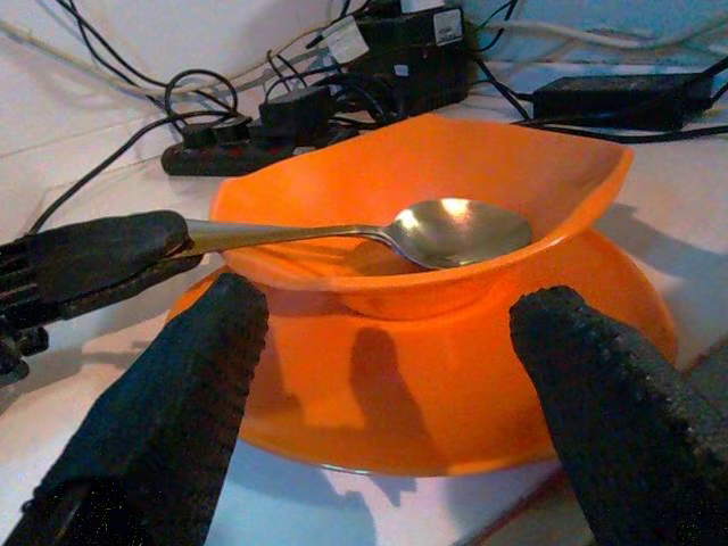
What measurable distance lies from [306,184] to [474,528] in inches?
8.28

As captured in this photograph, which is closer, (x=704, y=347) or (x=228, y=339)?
(x=228, y=339)

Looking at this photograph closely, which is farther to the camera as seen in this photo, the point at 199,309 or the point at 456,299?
the point at 456,299

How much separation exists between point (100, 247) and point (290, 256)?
0.085m

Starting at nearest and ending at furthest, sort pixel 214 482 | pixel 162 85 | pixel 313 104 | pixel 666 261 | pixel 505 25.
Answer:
pixel 214 482 → pixel 666 261 → pixel 313 104 → pixel 505 25 → pixel 162 85

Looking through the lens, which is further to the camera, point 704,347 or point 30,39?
point 30,39

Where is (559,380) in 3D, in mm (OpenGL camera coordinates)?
(36, -21, -84)

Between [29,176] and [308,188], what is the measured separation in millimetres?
471

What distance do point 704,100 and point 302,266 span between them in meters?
0.350

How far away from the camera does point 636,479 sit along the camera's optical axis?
6.4 cm

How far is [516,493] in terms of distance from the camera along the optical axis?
0.141 metres

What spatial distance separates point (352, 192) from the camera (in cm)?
29.1

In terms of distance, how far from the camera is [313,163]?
11.46 inches

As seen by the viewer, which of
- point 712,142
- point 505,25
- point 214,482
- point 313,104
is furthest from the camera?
point 505,25

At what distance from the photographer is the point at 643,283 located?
7.71 inches

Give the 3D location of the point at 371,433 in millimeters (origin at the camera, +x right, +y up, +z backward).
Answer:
(3, -60, -162)

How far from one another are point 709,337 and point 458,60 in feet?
1.481

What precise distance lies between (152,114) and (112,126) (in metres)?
0.053

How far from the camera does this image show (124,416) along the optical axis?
0.061m

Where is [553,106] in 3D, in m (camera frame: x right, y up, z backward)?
(0.180, 0.151, -0.427)

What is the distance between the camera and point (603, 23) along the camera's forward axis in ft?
1.383

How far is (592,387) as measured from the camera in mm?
73

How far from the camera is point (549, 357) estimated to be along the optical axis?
8.7cm
